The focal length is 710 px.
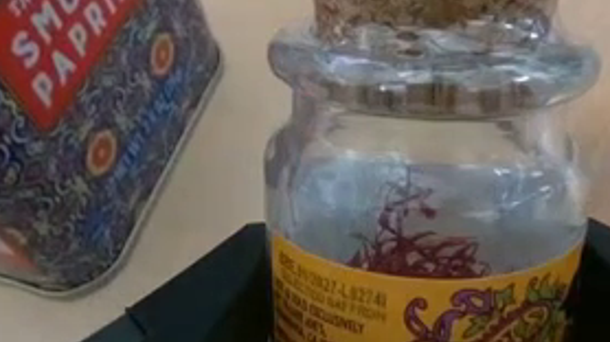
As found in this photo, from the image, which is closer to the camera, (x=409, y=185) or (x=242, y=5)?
(x=409, y=185)

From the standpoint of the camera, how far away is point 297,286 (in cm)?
8.4

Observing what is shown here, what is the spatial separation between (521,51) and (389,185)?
2.0 centimetres

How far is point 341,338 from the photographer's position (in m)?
0.082

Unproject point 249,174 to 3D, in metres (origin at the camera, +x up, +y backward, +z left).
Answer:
(0.000, -0.142, 0.011)

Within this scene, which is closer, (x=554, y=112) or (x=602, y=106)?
(x=554, y=112)

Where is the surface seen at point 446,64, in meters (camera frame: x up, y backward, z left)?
(0.011, -0.072, -0.015)

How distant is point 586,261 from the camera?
9.1cm

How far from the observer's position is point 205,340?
0.070m

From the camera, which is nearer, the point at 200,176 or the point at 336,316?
the point at 336,316

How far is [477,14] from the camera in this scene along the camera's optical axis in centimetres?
7.2

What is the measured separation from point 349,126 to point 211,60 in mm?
80

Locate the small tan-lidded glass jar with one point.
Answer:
(424,211)

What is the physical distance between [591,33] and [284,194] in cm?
9.7

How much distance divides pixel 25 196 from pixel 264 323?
42mm

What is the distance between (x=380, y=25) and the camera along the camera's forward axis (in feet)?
0.244

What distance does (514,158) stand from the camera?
0.075m

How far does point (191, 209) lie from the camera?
0.140 m
